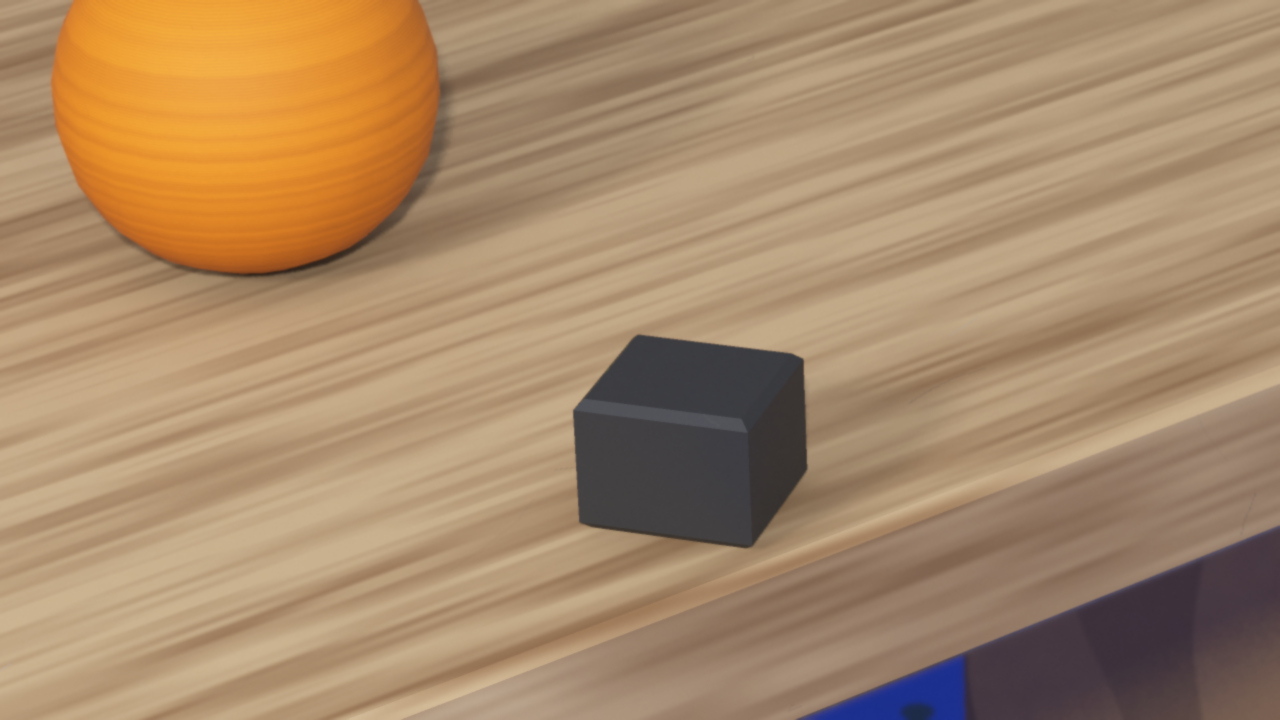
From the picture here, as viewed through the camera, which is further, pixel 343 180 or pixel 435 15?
pixel 435 15

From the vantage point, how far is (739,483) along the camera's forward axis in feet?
2.453

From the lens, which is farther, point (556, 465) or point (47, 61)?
point (47, 61)

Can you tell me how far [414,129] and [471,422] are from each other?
62 mm

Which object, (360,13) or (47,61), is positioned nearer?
(360,13)

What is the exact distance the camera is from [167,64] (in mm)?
815

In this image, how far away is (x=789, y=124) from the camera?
89.8 cm

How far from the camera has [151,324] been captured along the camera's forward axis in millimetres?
834

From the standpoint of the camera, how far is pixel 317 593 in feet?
2.452

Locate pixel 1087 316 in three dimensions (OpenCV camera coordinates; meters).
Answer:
(0.074, -0.007, 0.821)

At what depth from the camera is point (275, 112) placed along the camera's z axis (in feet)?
2.674

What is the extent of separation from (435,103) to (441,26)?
107 millimetres

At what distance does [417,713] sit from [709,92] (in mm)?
223

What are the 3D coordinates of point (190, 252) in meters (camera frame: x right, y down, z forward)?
(-0.075, -0.018, 0.832)

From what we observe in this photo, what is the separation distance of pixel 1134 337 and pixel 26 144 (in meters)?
0.216

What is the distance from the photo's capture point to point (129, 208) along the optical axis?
0.829m

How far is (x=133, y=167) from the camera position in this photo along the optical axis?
82.2 centimetres
